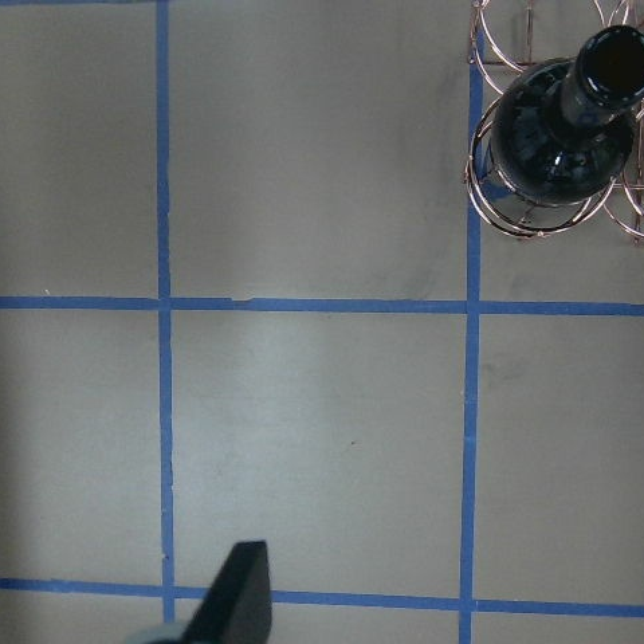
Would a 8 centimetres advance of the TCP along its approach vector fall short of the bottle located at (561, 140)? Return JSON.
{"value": true}

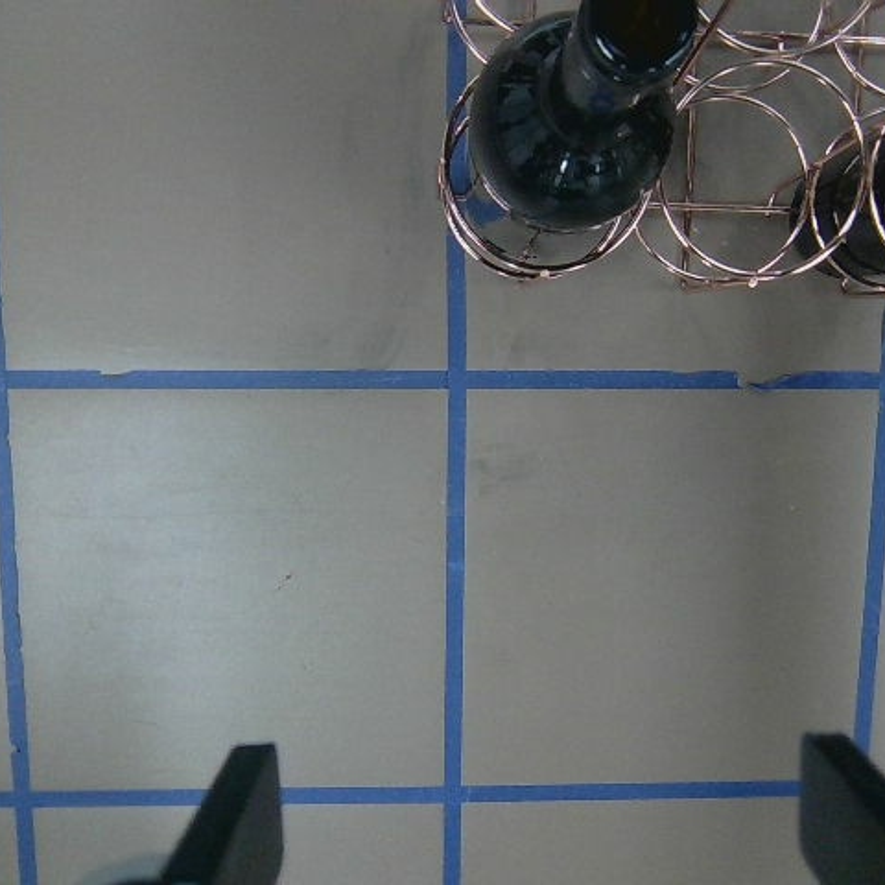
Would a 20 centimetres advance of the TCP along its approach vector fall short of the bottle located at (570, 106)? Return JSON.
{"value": false}

